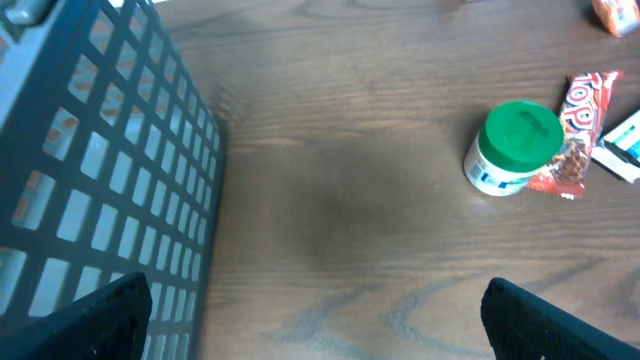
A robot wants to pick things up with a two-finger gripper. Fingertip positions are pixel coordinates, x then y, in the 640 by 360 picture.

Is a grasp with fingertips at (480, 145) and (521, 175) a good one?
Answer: No

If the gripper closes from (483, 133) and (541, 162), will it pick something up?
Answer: No

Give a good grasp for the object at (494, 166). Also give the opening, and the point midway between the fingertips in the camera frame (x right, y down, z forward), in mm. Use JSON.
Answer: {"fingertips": [[471, 124], [555, 172]], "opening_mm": 87, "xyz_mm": [185, -33, 316]}

